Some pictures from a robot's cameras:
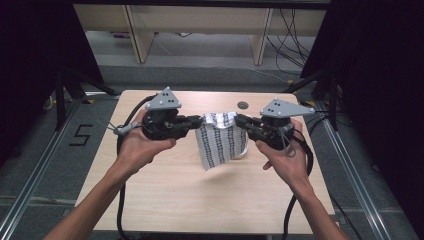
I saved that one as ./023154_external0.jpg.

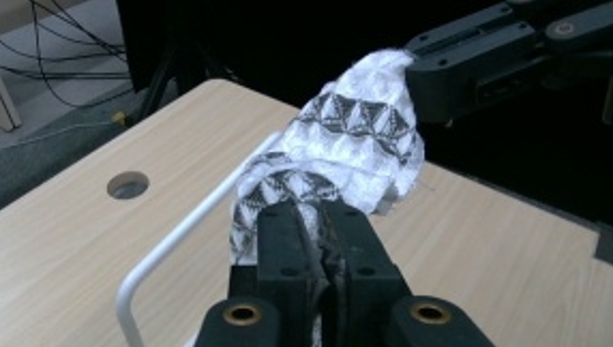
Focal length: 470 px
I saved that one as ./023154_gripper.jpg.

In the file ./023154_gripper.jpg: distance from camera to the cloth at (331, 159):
15.0cm
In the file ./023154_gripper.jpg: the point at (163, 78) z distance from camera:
149.6cm
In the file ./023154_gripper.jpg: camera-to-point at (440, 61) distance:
15.9cm
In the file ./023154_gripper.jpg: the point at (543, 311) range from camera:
44.0cm
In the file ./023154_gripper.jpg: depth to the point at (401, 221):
51.4cm
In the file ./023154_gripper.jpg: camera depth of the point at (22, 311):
39.9cm
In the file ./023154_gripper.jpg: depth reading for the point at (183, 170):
55.6cm
